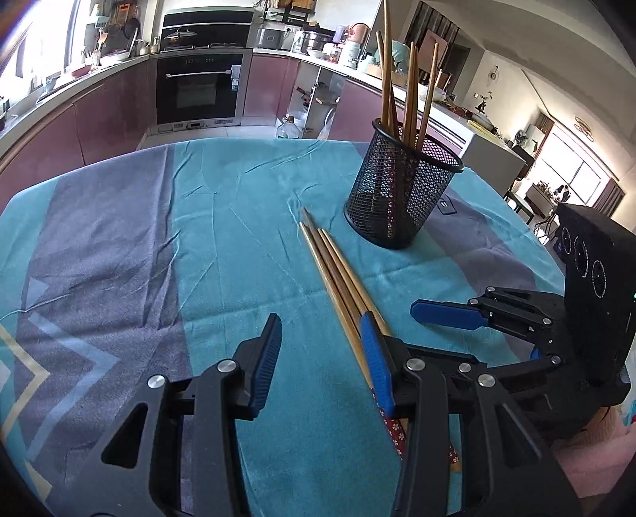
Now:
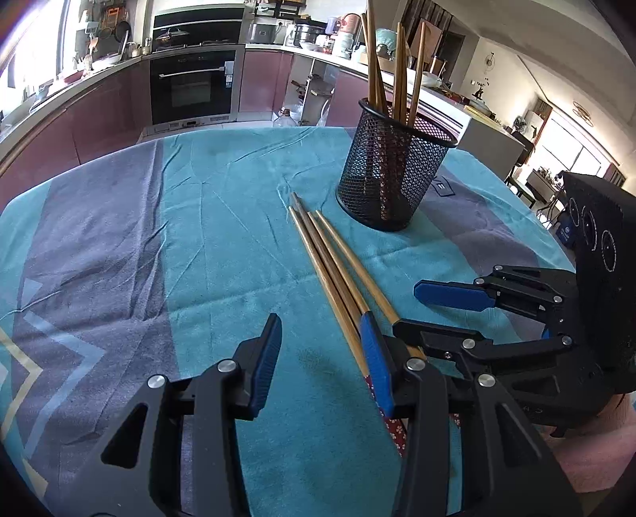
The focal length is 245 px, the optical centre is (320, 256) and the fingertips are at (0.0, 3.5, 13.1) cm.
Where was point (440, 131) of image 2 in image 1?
[447, 154]
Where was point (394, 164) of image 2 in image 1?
[402, 184]
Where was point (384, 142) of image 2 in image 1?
[393, 162]
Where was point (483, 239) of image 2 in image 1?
[482, 257]
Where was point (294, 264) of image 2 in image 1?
[305, 280]
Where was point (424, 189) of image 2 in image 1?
[429, 209]
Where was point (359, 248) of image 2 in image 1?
[365, 266]
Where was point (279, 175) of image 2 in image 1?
[289, 189]
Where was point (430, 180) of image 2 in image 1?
[435, 201]
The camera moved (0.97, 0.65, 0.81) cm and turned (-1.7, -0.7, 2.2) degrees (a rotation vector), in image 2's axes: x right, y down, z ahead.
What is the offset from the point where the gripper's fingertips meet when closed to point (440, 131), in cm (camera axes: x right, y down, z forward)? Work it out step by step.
In image 1: (447, 154)
Lens distortion: too large to triangulate
Depth ≈ 18.6 cm
Right of the camera ≈ 11.1 cm
Down from the camera ≈ -11.7 cm
Offset = (right, down, depth) - fingertips = (11.1, -11.7, 18.6) - (0.0, 3.5, 13.1) = (11.1, -15.2, 5.5) cm
Between the fingers? no
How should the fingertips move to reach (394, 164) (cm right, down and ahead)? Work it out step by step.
In image 1: (402, 184)
Lens distortion: too large to triangulate
Depth ≈ 17.0 cm
Right of the camera ≈ 5.6 cm
Down from the camera ≈ -7.0 cm
Offset = (right, down, depth) - fingertips = (5.6, -7.0, 17.0) - (0.0, 3.5, 13.1) = (5.6, -10.5, 3.9) cm
Between the fingers? no
